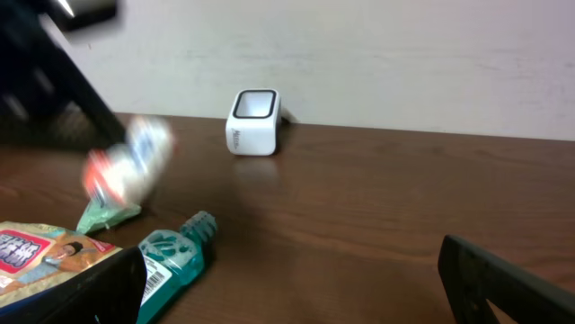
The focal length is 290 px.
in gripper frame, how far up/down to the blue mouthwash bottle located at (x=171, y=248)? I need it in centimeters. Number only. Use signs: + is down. 12.4
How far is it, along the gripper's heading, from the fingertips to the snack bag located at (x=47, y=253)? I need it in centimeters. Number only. 15.3
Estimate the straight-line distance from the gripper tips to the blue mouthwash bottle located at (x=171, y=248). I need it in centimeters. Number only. 22.4
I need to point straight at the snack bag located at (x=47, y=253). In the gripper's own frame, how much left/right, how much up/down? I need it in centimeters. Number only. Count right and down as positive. [-24.2, 13.5]
